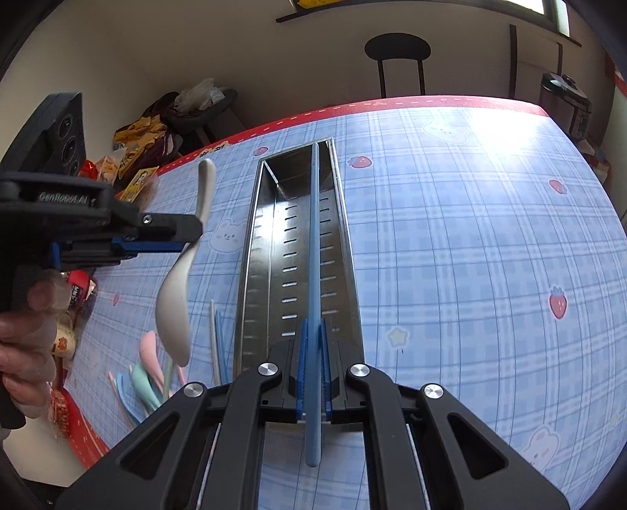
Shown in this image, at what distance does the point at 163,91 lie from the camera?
0.870 m

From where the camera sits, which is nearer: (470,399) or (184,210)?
(470,399)

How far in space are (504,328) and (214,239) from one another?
33.5 cm

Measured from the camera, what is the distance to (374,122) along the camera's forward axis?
0.316m

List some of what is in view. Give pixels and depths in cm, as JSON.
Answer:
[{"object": "metal tray", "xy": [298, 251], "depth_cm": 23.7}]

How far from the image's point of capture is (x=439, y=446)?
0.039 meters

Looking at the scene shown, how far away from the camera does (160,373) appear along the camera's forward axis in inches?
8.52

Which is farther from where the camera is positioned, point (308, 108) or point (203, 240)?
point (308, 108)

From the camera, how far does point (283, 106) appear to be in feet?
3.308

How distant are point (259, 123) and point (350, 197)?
110.9cm

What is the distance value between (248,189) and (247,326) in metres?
0.214

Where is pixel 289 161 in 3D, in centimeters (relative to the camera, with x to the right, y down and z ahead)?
(-2.8, -12.2, 27.9)

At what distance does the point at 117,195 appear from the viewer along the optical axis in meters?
0.606

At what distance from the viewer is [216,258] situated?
28.1 centimetres

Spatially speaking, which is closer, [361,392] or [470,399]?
[361,392]

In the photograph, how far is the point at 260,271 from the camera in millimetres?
223

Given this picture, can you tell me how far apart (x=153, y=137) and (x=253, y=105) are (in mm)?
537

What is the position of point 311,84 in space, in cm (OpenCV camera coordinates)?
(-0.3, -81.1, 89.9)
